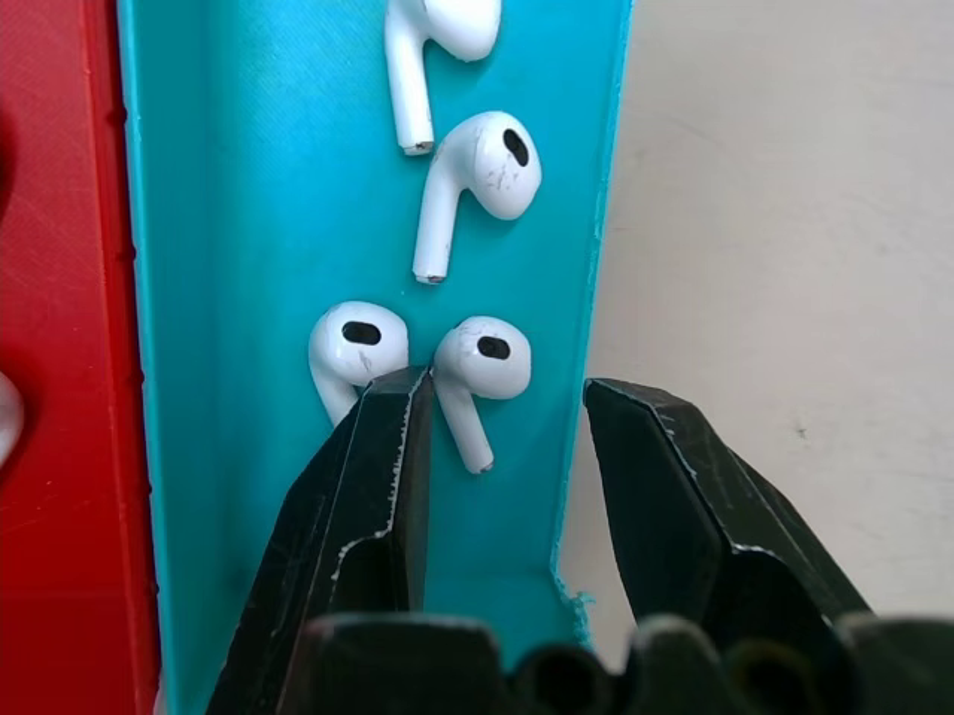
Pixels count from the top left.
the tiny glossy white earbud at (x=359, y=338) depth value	9.6 centimetres
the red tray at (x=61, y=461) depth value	9.5 centimetres
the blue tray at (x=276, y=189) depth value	9.7 centimetres
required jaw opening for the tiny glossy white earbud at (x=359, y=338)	1.8 centimetres
